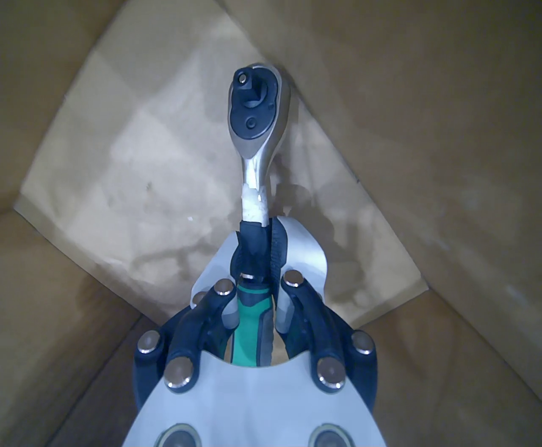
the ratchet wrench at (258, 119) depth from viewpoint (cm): 9
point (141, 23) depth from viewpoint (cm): 11
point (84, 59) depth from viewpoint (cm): 12
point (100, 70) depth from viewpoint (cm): 12
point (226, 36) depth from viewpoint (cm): 11
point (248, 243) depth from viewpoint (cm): 11
